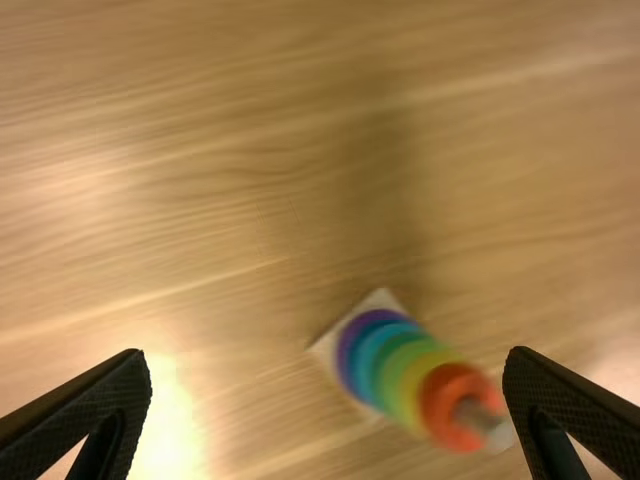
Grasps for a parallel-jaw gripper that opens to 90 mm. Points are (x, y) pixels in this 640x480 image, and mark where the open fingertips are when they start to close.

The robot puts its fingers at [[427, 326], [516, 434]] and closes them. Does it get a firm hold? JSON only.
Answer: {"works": true}

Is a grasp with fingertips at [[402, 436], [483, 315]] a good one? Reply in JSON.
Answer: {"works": false, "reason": "slips"}

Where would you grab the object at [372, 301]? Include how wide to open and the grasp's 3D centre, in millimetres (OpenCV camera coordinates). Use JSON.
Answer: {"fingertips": [[407, 461], [490, 339]], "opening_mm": 73, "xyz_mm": [64, 81, 195]}

